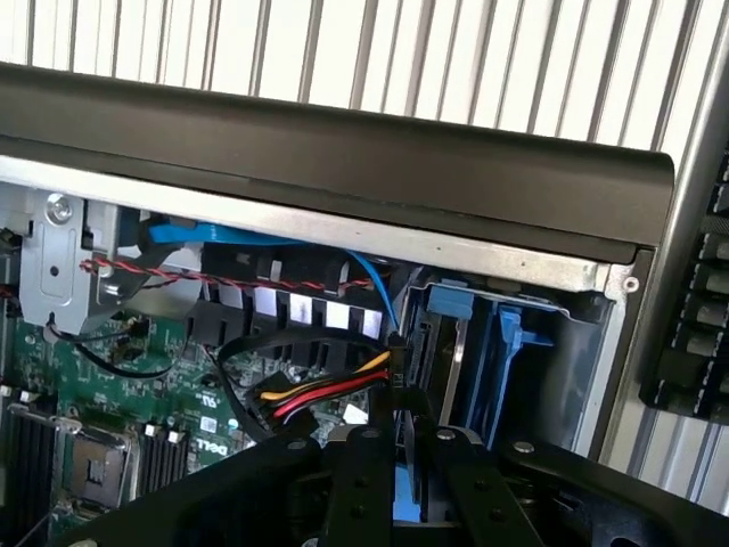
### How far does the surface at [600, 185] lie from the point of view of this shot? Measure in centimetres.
I'd say 14.0 centimetres.

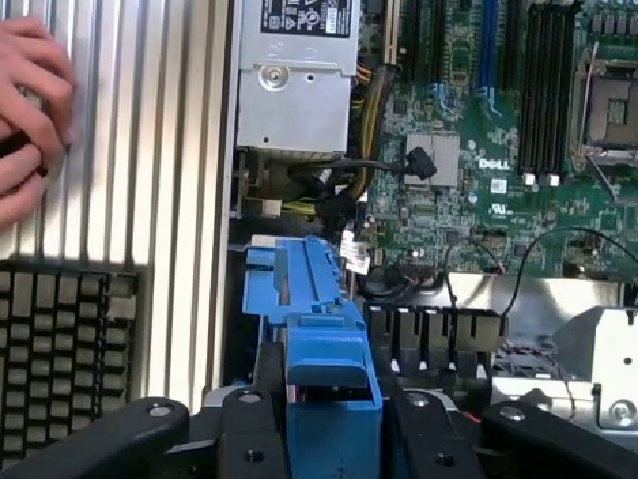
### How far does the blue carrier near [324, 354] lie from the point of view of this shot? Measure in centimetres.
I'd say 12.0 centimetres.

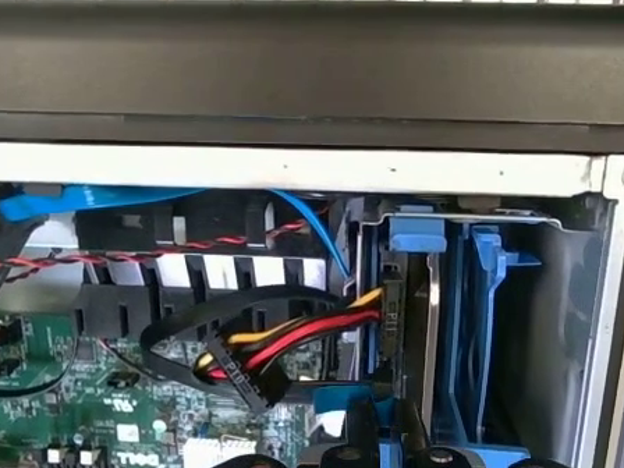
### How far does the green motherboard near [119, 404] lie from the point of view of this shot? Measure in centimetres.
I'd say 34.2 centimetres.

